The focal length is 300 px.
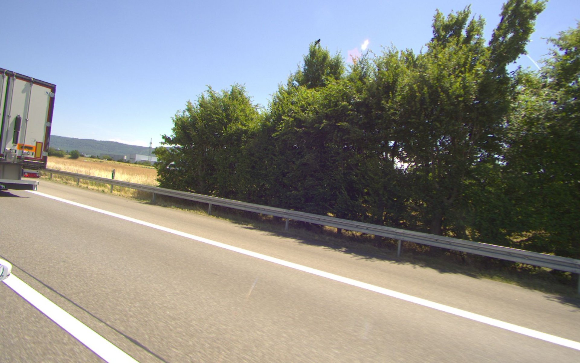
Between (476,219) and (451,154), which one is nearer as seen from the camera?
(476,219)

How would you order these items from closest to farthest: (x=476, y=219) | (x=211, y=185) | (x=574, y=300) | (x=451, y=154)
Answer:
(x=574, y=300)
(x=476, y=219)
(x=451, y=154)
(x=211, y=185)

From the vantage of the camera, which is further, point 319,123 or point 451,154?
point 319,123

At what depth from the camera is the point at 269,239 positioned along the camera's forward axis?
8.77 m

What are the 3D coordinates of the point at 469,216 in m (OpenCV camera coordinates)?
(5.66, 0.82, 9.48)

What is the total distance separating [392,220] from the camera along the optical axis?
36.9 feet

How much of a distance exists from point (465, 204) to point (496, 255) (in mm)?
2463

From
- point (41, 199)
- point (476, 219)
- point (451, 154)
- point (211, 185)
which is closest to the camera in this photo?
point (476, 219)

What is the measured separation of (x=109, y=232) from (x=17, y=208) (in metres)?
3.80

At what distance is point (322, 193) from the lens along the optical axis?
459 inches

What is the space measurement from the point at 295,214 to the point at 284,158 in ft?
10.7

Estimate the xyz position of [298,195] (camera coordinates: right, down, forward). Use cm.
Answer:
(29, 26, 1290)

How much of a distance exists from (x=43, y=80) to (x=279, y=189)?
9.03m

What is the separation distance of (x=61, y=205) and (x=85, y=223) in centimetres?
364

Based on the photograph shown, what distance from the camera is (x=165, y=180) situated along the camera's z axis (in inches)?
661

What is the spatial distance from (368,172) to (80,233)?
9.02 metres

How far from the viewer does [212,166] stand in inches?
662

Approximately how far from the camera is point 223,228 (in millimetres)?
9539

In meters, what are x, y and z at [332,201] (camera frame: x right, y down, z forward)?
(1.62, 0.43, 11.72)

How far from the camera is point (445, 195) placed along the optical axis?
393 inches

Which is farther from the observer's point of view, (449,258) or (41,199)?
(41,199)

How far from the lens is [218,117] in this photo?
15.0m

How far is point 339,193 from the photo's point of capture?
38.0 feet
